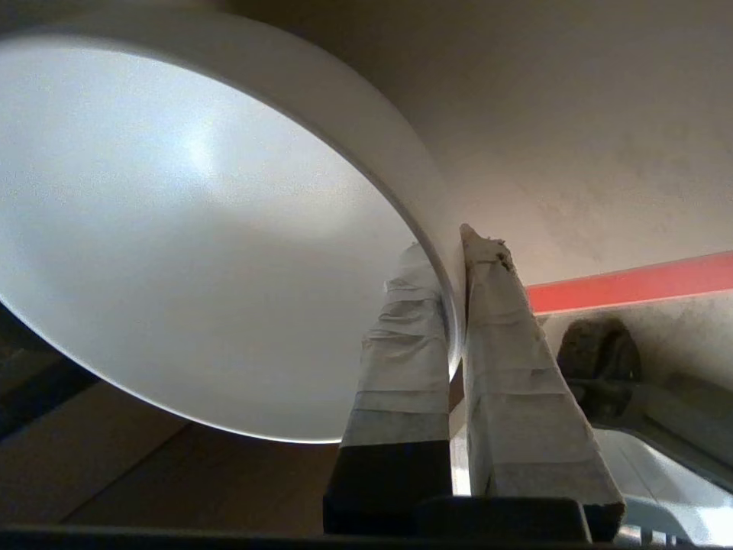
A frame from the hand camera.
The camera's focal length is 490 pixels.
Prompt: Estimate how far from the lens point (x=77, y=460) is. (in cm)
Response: 56.4 cm

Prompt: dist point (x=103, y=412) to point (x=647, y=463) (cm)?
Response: 59.7 cm

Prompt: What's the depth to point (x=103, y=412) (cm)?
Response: 58.5 cm

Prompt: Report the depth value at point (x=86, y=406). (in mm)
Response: 576 mm

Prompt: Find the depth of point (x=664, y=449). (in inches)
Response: 17.8 in

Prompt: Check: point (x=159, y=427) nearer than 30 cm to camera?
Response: no

